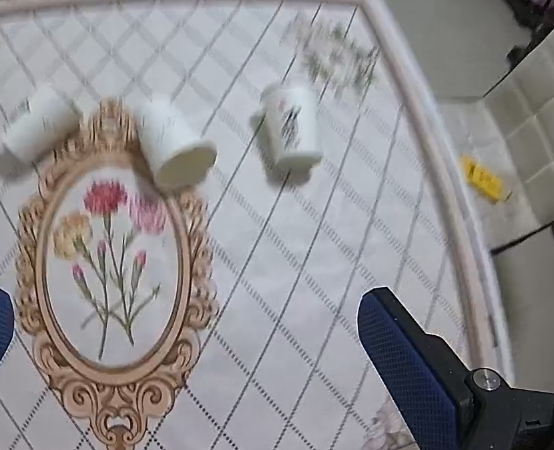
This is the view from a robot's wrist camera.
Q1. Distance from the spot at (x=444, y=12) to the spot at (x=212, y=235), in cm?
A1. 216.6 cm

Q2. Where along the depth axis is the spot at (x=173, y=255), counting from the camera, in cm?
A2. 43.1 cm

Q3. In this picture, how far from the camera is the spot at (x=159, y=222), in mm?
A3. 439 mm

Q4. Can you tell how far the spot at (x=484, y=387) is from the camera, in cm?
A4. 7.9 cm

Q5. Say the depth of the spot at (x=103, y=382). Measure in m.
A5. 0.368 m

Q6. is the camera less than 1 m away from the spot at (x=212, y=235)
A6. yes

